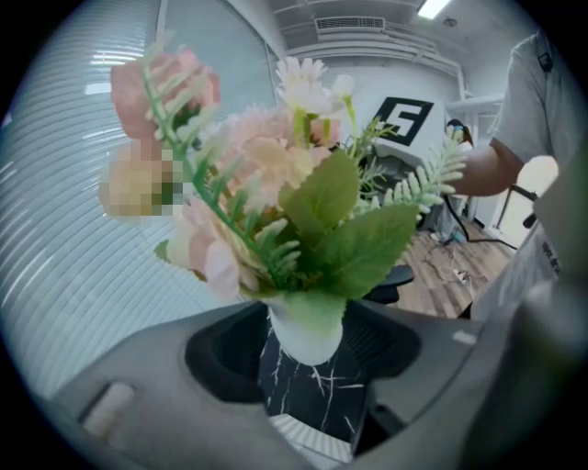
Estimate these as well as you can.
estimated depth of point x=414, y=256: 1.41 metres
